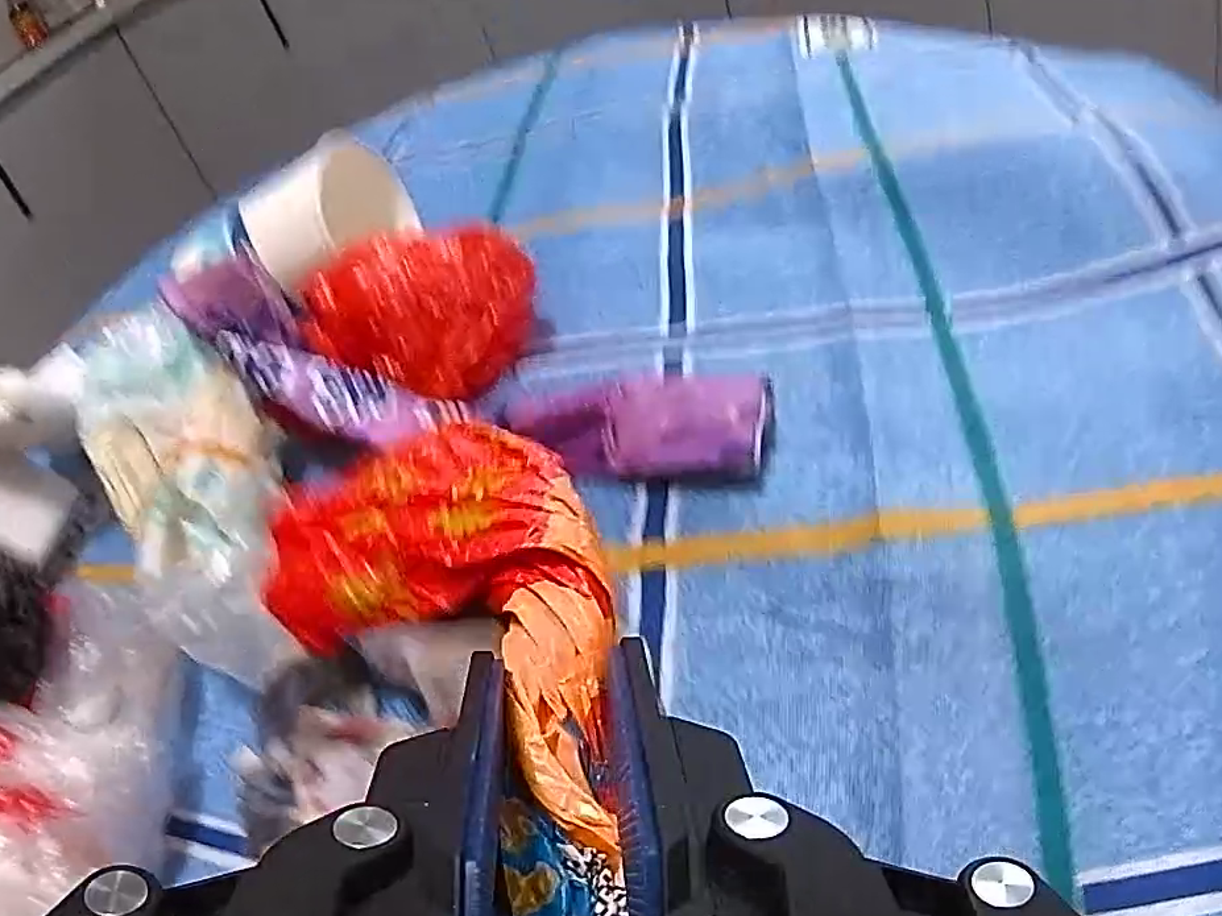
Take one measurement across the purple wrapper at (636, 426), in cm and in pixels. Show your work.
True size ≈ 2.4 cm
Edges: (636, 377), (636, 479)
Size in the image = 479 - 377 = 102 px
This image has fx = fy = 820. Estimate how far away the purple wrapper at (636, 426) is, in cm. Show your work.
Distance from the camera = focal length * true size / size in the image = 820 * 2.4 / 102 = 19.3 cm
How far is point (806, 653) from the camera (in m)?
0.149
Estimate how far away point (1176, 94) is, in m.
0.218
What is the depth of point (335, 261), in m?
0.241
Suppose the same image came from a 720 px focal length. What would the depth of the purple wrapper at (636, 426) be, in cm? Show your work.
Distance from the camera = focal length * true size / size in the image = 720 * 2.4 / 102 = 16.9 cm
